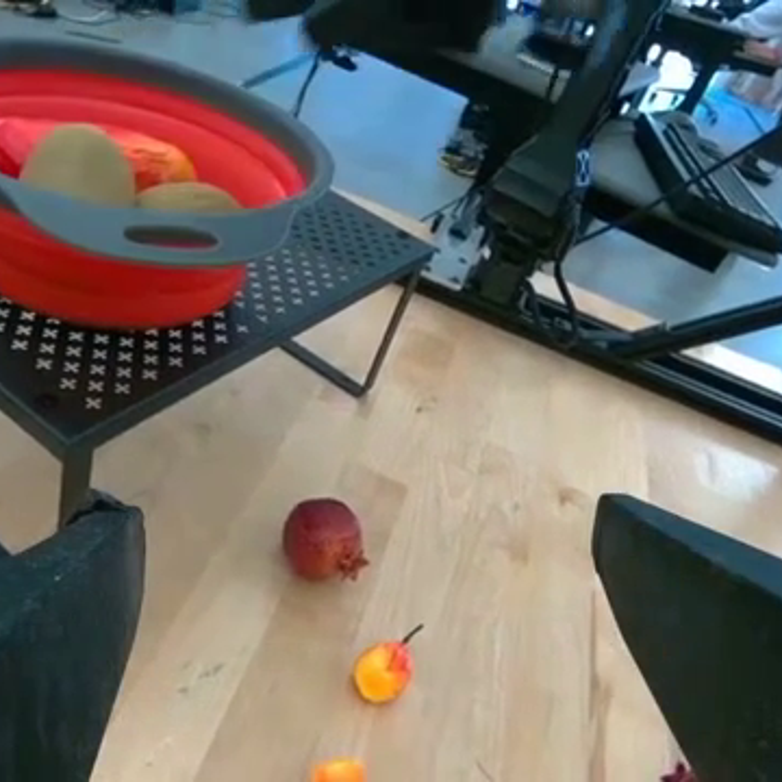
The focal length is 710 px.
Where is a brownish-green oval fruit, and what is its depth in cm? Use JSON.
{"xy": [77, 166], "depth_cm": 29.5}
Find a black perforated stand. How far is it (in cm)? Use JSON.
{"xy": [77, 381], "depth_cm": 29.5}
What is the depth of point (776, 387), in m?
0.781
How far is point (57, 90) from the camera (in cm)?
38.0
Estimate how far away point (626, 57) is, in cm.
57.1
